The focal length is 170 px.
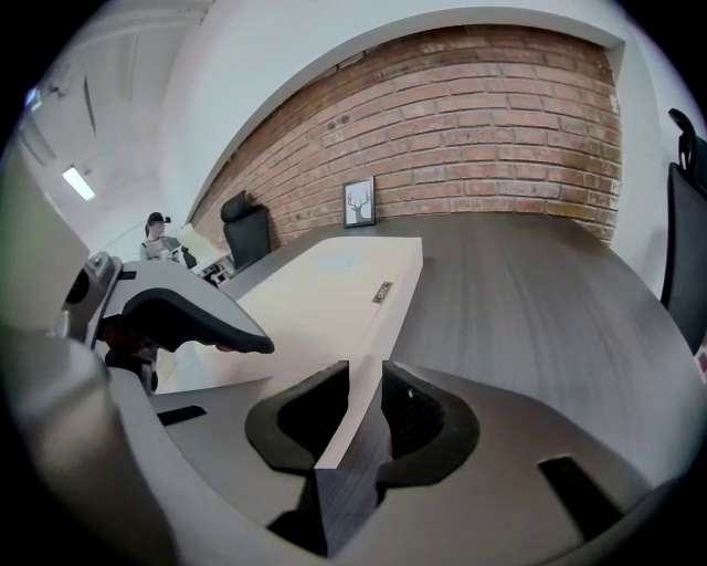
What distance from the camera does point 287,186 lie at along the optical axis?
813 millimetres

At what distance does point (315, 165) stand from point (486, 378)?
2.972ft

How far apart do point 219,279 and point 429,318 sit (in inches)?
72.27

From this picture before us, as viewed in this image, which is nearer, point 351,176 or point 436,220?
point 436,220

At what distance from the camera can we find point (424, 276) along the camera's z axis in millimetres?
279

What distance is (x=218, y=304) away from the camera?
0.083m

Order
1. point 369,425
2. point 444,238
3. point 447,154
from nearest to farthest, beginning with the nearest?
point 369,425
point 444,238
point 447,154

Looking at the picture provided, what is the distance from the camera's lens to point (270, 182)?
0.853 metres

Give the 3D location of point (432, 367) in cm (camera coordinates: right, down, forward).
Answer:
(7.0, 8.6, 14.8)

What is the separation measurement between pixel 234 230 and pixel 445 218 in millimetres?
1370

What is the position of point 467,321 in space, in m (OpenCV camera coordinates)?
(0.128, 0.048, 0.181)

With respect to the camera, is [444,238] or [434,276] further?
[444,238]

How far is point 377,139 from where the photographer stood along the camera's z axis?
1.674 feet

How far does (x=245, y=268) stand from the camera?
734mm

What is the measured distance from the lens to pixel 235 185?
1.006m

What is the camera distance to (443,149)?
17.31 inches

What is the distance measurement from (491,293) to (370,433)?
0.227 m

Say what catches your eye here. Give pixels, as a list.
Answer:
- small label (383, 291)
